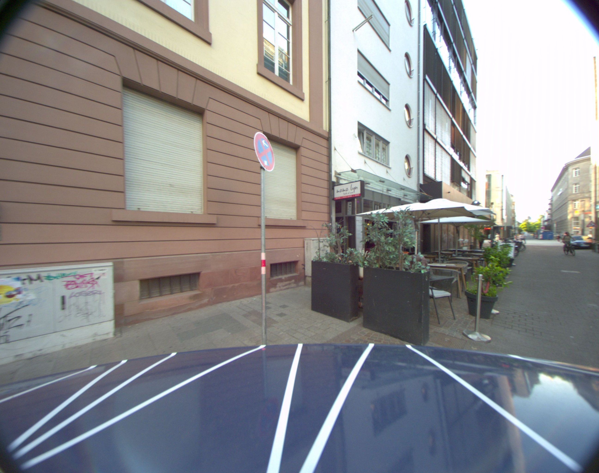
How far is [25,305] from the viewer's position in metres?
2.53

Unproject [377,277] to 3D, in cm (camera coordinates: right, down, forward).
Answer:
(117, 59, 320)

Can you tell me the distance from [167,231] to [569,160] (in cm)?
8120

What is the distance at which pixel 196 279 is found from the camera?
417 cm

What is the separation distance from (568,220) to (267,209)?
78.6m

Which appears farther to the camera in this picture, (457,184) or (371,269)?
(457,184)

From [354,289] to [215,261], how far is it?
9.46 ft

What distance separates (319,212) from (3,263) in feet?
19.9

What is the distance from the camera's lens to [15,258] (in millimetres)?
2704

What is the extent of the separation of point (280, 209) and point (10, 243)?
4.53 metres

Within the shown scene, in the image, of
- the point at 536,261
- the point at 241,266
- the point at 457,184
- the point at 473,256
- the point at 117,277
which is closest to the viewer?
the point at 117,277

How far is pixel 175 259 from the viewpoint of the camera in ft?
12.9

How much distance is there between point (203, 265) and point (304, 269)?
9.27 ft

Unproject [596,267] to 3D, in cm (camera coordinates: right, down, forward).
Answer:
(1468, 144, 1045)

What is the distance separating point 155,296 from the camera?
386 centimetres

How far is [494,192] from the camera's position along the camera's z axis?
171 feet

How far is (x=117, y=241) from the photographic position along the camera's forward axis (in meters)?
3.36

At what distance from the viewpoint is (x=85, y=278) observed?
3.01 metres

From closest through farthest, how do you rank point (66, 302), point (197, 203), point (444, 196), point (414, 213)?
point (66, 302), point (197, 203), point (414, 213), point (444, 196)

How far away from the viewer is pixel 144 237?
3.61 metres

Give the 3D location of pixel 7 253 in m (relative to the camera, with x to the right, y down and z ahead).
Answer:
(-3.70, 0.19, 2.65)

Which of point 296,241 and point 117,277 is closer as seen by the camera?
point 117,277

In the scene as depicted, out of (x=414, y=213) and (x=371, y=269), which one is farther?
(x=414, y=213)
